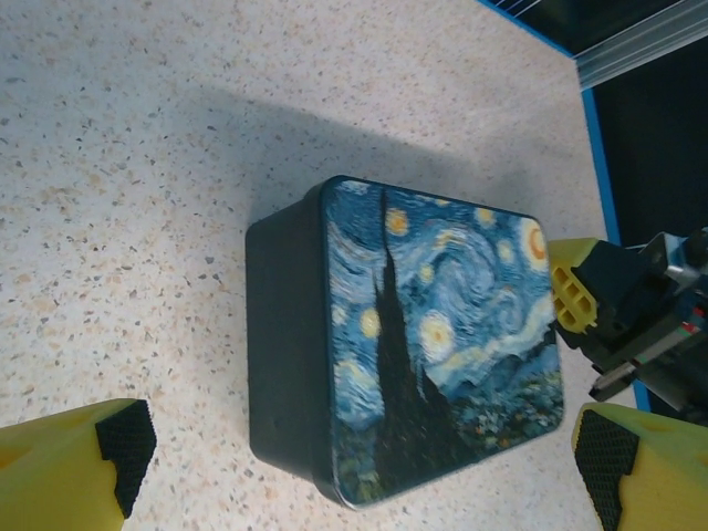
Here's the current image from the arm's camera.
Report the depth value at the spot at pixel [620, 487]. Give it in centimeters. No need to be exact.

Estimated at 8 cm.

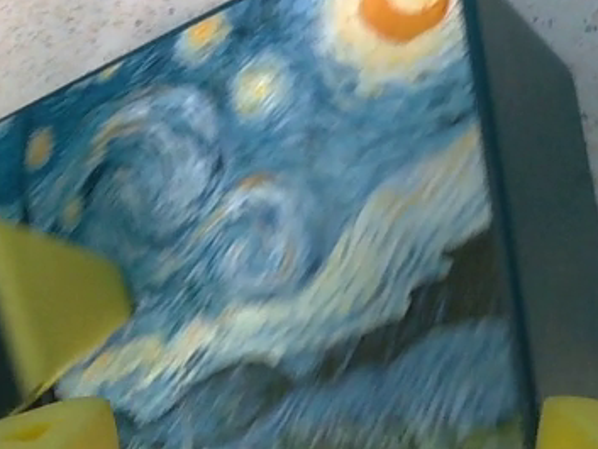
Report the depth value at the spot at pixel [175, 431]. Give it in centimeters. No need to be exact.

Estimated at 14 cm.

